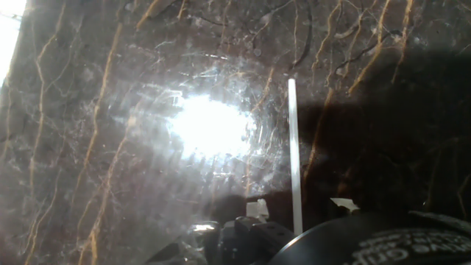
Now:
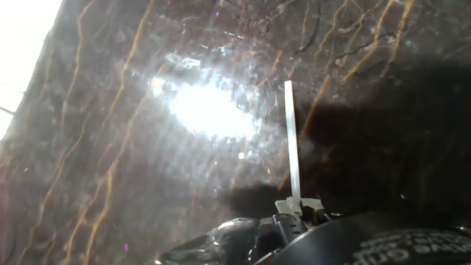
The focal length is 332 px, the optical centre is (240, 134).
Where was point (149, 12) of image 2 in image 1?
[117, 43]
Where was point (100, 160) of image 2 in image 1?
[79, 221]
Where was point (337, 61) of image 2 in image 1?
[338, 71]
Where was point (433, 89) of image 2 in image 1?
[454, 88]
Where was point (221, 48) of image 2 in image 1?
[204, 73]
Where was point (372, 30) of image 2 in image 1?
[374, 31]
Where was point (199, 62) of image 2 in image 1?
[180, 92]
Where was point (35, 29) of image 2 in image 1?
out of view
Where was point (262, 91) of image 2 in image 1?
[257, 117]
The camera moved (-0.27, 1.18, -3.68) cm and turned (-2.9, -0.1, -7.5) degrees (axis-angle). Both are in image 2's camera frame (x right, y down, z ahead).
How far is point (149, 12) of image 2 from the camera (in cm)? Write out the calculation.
Same point in image 1: (117, 43)
Lens distortion: small
Without the rotation = (117, 43) rotated by (2.9, 0.1, 7.5) degrees = (130, 9)
Shift in x = 130 - 149 = -19 px
Pixels from centre = 130 - 240 = -110 px
Depth = (focal length * move right - pixels from centre * move ahead) / shift = (332 * (-0.27) - (-110) * (-3.68)) / (-19) = (-89.64 - 404.8) / (-19) = -494.44 / (-19) = 26.0 cm
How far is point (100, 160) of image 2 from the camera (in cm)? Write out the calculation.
Same point in image 1: (79, 221)
Lens distortion: small
Without the rotation = (79, 221) rotated by (2.9, 0.1, 7.5) degrees = (73, 182)
Shift in x = 73 - 100 = -27 px
Pixels from centre = 73 - 240 = -167 px
Depth = (focal length * move right - pixels from centre * move ahead) / shift = (332 * (-0.27) - (-167) * (-3.68)) / (-27) = (-89.64 - 614.56) / (-27) = -704.2 / (-27) = 26.1 cm
